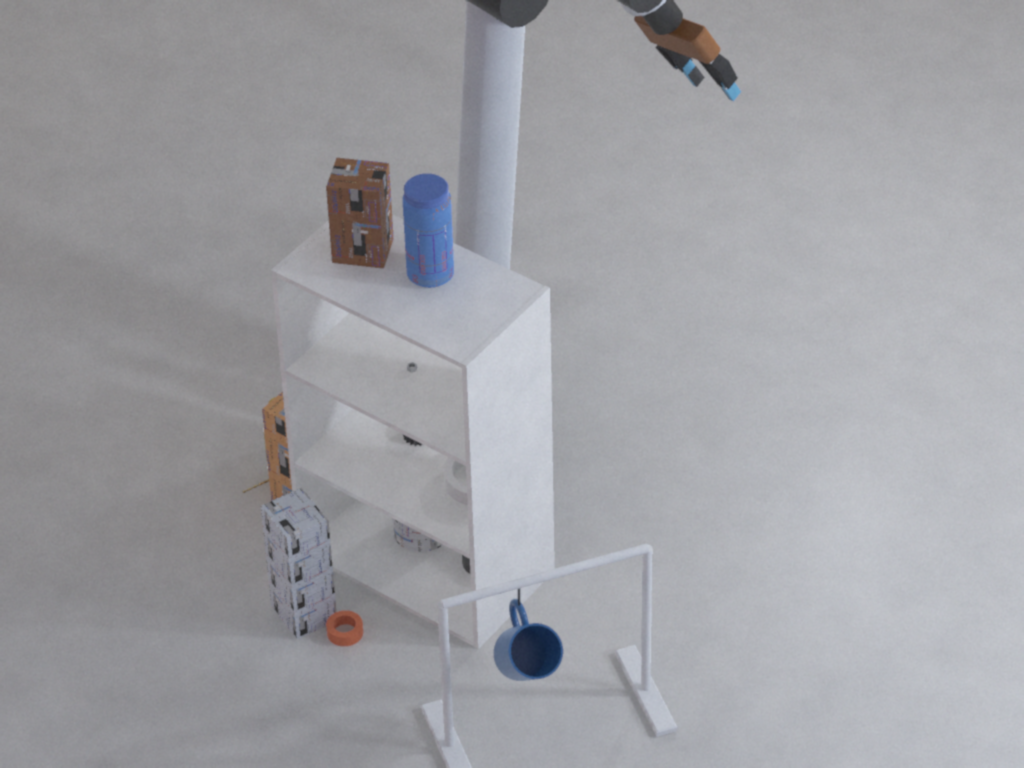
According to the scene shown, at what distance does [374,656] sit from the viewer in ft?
14.77

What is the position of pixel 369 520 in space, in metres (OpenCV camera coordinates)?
(-0.207, 0.198, 4.681)

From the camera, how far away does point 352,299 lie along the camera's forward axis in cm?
422.8

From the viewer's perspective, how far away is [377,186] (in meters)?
4.19

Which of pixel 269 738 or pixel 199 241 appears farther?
pixel 199 241

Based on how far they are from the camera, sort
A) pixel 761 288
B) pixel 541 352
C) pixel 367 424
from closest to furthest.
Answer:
pixel 541 352 < pixel 367 424 < pixel 761 288

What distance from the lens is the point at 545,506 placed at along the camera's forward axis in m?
4.50

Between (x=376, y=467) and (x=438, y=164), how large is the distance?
0.91 metres

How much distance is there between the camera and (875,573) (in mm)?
4596

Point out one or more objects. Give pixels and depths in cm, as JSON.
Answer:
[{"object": "jar", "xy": [428, 230], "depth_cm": 416.5}]

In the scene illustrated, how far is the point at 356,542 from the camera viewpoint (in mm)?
4649

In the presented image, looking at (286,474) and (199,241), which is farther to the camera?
(199,241)

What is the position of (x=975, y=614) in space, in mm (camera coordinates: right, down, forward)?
(653, 325, 4535)

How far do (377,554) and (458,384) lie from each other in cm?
38.0

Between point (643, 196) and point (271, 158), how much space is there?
2.028ft

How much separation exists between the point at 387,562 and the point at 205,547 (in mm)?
269

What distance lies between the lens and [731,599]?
4.57 metres

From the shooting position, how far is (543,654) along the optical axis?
14.113 feet
